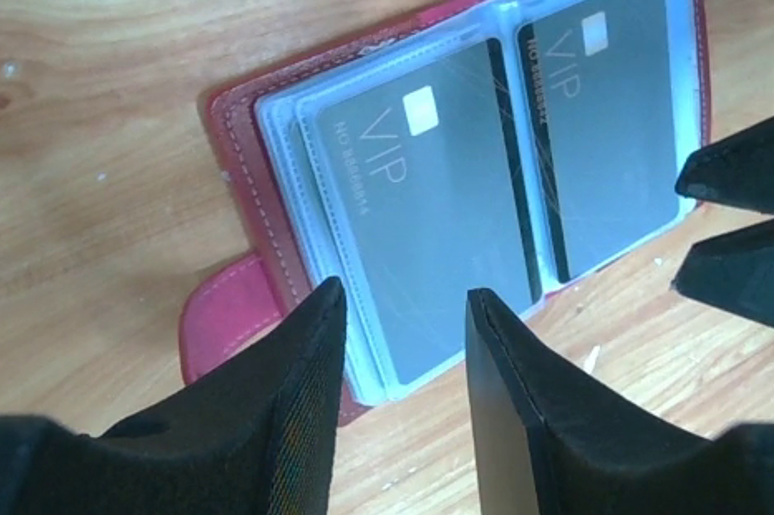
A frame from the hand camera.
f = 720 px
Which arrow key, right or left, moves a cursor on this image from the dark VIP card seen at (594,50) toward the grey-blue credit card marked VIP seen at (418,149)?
left
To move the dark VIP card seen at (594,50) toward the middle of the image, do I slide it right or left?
left
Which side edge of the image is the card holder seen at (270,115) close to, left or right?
left
